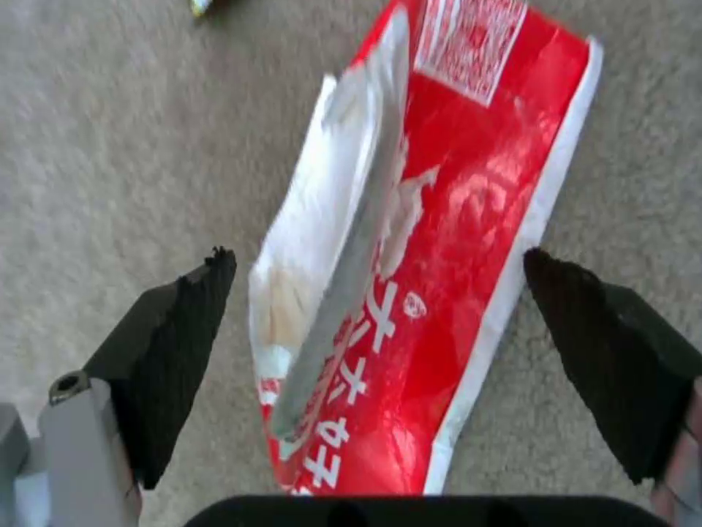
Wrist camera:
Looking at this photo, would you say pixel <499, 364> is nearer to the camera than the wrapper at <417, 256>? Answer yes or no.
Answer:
no
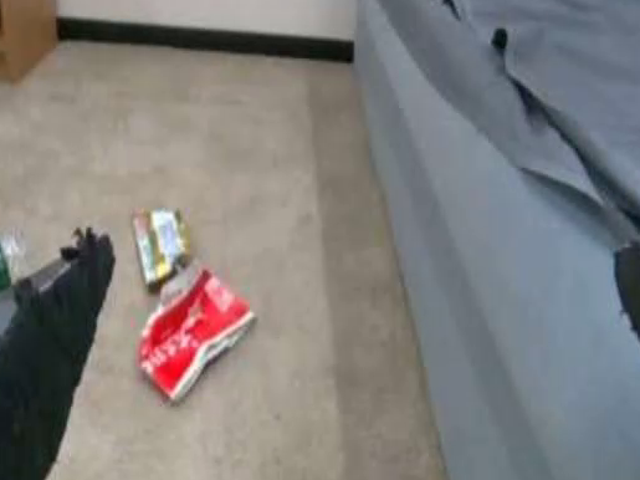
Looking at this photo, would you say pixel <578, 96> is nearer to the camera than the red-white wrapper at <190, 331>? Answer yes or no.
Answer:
yes
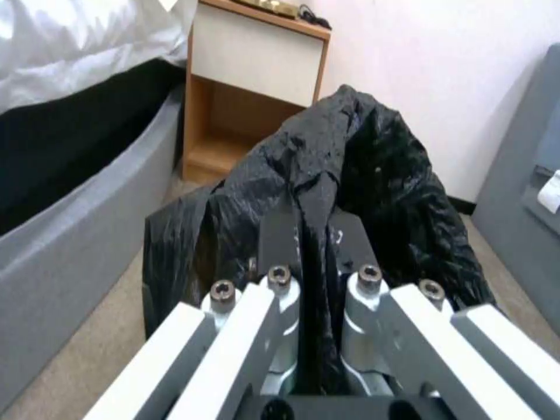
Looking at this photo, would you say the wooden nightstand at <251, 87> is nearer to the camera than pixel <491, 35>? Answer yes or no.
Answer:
yes
